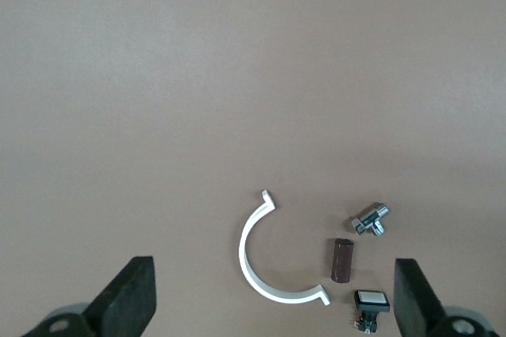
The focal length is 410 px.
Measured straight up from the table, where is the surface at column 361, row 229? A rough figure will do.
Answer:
16 millimeters
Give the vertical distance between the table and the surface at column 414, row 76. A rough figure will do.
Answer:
0 millimeters
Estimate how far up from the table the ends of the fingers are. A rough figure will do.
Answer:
463 millimeters
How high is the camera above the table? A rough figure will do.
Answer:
623 millimeters
